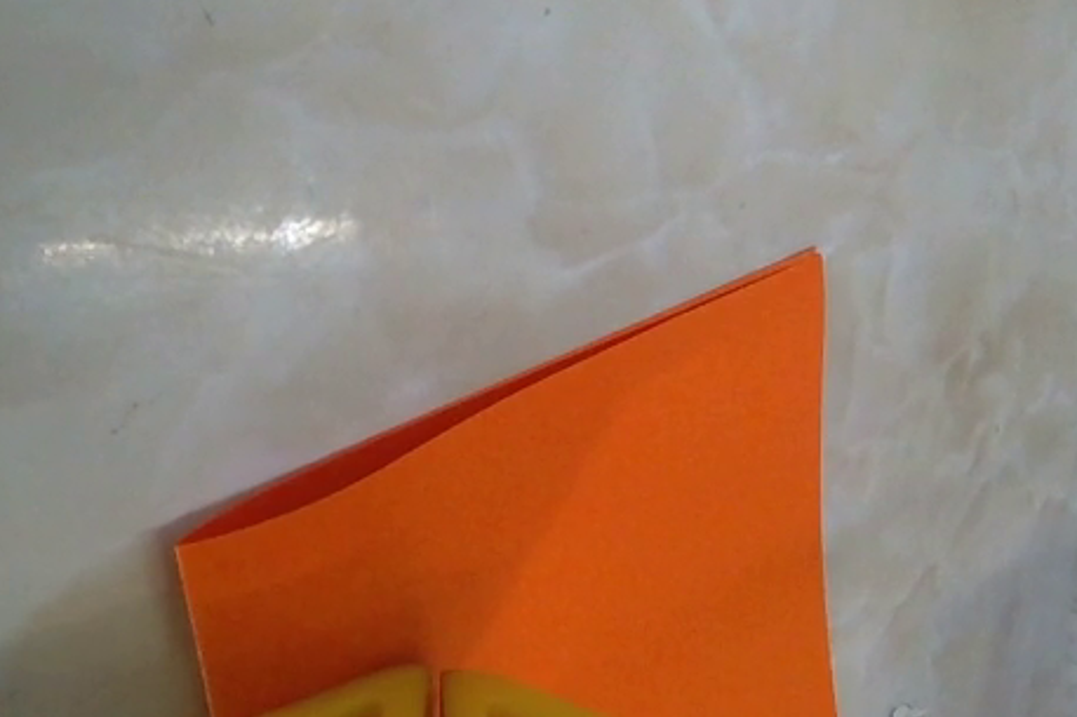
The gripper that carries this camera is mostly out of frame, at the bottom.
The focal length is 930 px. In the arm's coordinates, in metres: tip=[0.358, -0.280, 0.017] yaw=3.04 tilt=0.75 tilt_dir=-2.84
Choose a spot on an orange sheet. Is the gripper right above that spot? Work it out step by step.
Orange sheet: at (596, 532)
Going straight down, the gripper lands at: (422, 707)
Offset right in the image ≈ 0.025 m
Offset up in the image ≈ 0.014 m
Image right, in the arm's axes = (cos(yaw), sin(yaw)) = (cos(3.04), sin(3.04)) = (-0.995, 0.101)
Image up, in the arm's axes = (-sin(yaw), cos(yaw)) = (-0.101, -0.995)
Move = offset right * image right + offset up * image up = 0.025 * (-0.995, 0.101) + 0.014 * (-0.101, -0.995) = (-0.026, -0.011) m
New position = tip + move = (0.358, -0.280) + (-0.026, -0.011) = (0.332, -0.291) m
Distance to move = sqrt((-0.026)^2 + (-0.011)^2) = 0.028 m
Lined up (within 0.02 m)? 0.028 >= 0.02, so no
